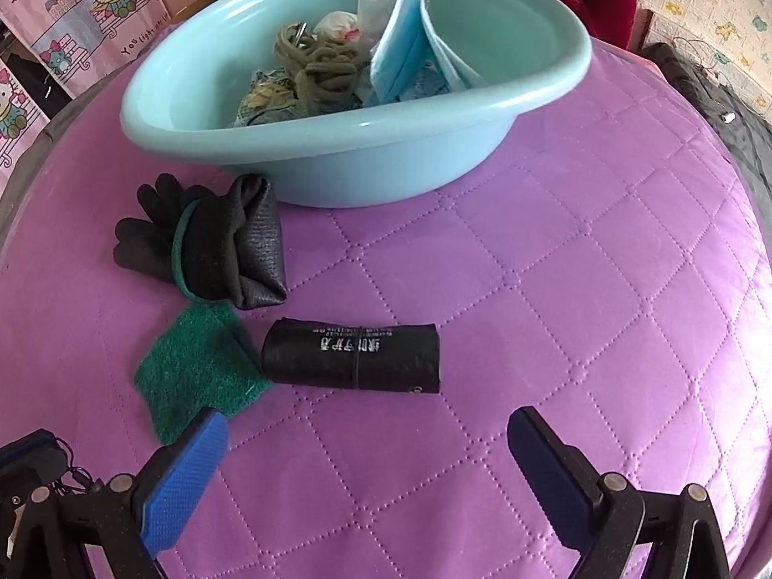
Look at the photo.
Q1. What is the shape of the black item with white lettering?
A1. Roughly cylindrical

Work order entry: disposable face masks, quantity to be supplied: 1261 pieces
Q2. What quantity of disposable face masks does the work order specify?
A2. 1261 pieces

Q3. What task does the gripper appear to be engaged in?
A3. It appears to be about to pick up or sort small household items near a basin.

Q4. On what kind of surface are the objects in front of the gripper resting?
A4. They are resting on a padded surface with a stitched diamond pattern.

Q5. Can I get the width of the black roll at (x=352, y=354) in cm? Use a full sentence.
A5. The black roll at (x=352, y=354) measures 2.7 cm across.

Q6. Along the viewing direction, how far away is the purple quilt at (x=571, y=315) in cm? Use a full sentence.
A6. The purple quilt at (x=571, y=315) lies at roughly 15.2 cm from the camera.

